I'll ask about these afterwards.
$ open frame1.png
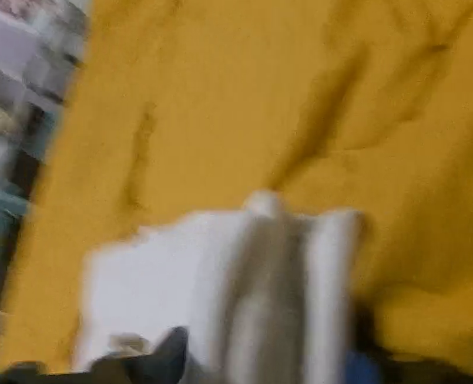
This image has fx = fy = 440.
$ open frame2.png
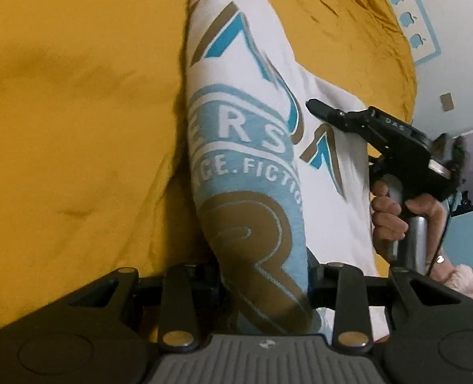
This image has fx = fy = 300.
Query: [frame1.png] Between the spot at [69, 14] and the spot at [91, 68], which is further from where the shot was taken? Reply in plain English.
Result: The spot at [69, 14] is the more distant one.
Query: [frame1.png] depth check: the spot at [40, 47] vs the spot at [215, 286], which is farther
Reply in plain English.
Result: The spot at [40, 47] is more distant.
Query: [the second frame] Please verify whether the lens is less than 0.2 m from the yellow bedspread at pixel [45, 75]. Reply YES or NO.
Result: YES.
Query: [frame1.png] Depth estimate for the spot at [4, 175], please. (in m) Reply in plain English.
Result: Roughly 2.29 m.
